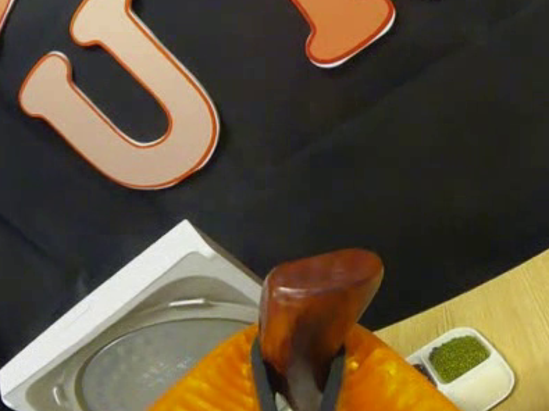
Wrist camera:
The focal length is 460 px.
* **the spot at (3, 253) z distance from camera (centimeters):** 75
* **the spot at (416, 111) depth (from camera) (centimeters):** 53
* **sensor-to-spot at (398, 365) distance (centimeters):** 12
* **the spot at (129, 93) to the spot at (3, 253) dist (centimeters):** 47
